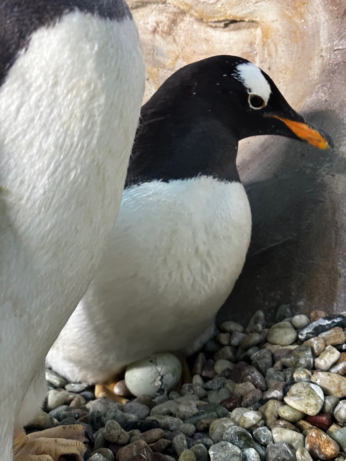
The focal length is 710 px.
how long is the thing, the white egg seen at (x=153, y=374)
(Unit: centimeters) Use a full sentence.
Physically, the white egg seen at (x=153, y=374) is about 6.7 cm in length.

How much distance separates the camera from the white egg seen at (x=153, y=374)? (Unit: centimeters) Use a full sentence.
The z-distance from the camera to the white egg seen at (x=153, y=374) is 81.8 cm.

